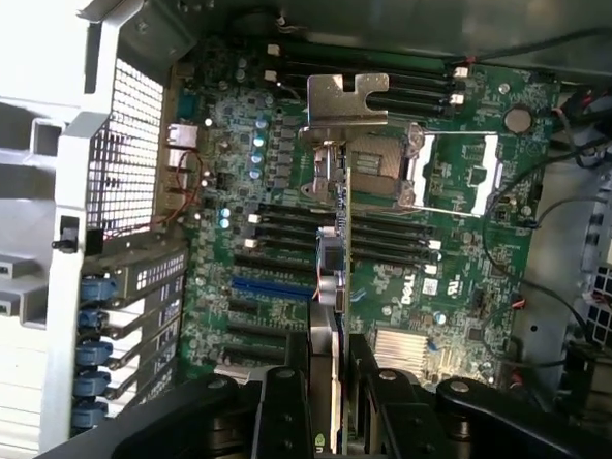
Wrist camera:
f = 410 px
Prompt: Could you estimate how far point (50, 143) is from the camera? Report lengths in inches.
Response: 13.5 inches.

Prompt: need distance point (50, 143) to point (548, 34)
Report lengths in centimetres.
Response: 38.7 centimetres.

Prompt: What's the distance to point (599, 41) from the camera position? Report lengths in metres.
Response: 0.264 metres.

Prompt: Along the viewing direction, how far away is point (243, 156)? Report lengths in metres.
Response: 0.344 metres.

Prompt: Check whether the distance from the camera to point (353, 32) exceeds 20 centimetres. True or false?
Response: True.

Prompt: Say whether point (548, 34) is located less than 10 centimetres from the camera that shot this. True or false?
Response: False.

